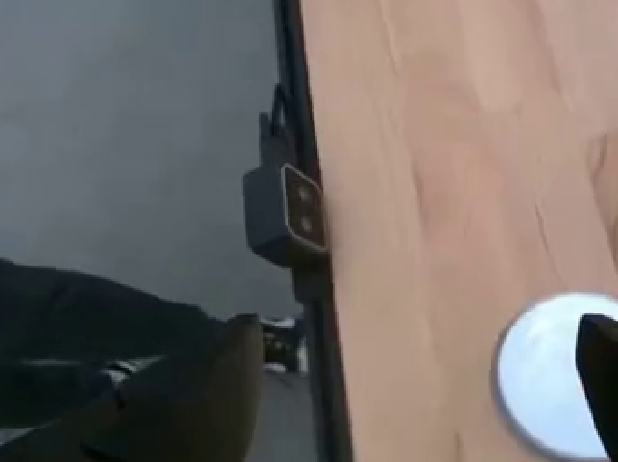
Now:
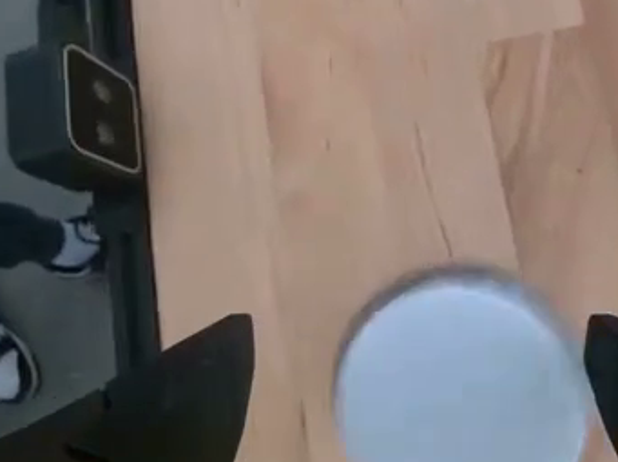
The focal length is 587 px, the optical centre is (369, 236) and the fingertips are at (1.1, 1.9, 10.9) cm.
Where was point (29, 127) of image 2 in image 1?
[259, 221]
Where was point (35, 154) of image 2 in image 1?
[264, 240]
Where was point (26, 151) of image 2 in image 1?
[258, 237]
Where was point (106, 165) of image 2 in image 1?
[307, 246]
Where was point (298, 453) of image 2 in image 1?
out of view
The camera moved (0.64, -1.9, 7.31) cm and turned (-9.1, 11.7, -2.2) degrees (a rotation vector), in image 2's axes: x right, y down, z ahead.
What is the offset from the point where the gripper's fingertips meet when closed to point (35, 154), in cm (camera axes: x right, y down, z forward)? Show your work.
In image 1: (264, 240)
Lens distortion: small
Corrected for the turn = (264, 240) rotated by (9.1, -11.7, 2.2) degrees = (133, 136)
Parallax in x = 133 - 35 = 98 px
Pixels from centre = 133 - 369 = -236 px
Depth = (focal length * move right - pixels from centre * move ahead) / parallax = (587 * 0.64 - (-236) * 7.31) / 98 = (375.68 - (-1725.16)) / 98 = 2100.84 / 98 = 21.4 cm
Right of the camera ≈ -12.3 cm
Down from the camera ≈ -3.0 cm
Offset = (right, down, depth) - fingertips = (-12.3, -3.0, 21.4) - (1.1, 1.9, 10.9) = (-13.4, -4.9, 10.5) cm
Would closing now pinch that exact spot? no
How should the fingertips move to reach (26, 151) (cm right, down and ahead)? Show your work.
In image 1: (258, 237)
Lens distortion: small
Corrected for the turn = (258, 237) rotated by (9.1, -11.7, 2.2) degrees = (126, 133)
Parallax in x = 126 - 26 = 100 px
Pixels from centre = 126 - 369 = -243 px
Depth = (focal length * move right - pixels from centre * move ahead) / parallax = (587 * 0.64 - (-243) * 7.31) / 100 = (375.68 - (-1776.33)) / 100 = 2152.01 / 100 = 21.5 cm
Right of the camera ≈ -12.7 cm
Down from the camera ≈ -3.2 cm
Offset = (right, down, depth) - fingertips = (-12.7, -3.2, 21.5) - (1.1, 1.9, 10.9) = (-13.8, -5.1, 10.6) cm
Would closing now pinch that exact spot? no
